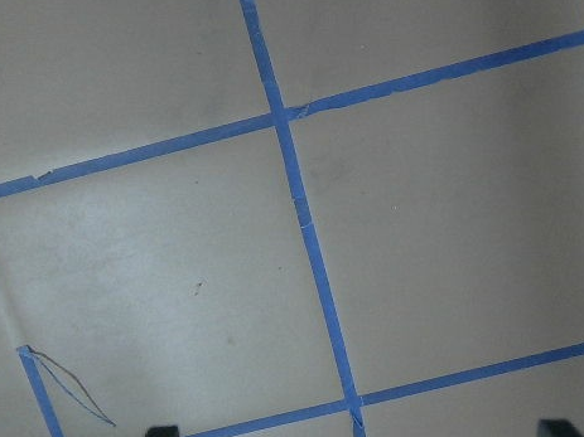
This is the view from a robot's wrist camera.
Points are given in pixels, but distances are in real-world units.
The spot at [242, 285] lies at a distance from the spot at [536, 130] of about 25.2cm.
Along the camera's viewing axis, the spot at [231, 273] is 46.1cm out.
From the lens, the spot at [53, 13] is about 42.2cm away.
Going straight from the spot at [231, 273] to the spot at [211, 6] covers 19.8cm.
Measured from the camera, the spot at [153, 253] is 45.9cm away.
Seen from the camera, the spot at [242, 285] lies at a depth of 46.2cm.
